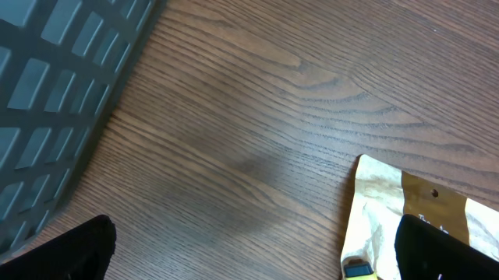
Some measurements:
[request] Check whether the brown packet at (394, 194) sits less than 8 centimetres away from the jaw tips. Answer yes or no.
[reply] No.
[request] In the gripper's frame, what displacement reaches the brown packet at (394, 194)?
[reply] 12.8 centimetres to the right, 6.8 centimetres down, 10.9 centimetres forward.
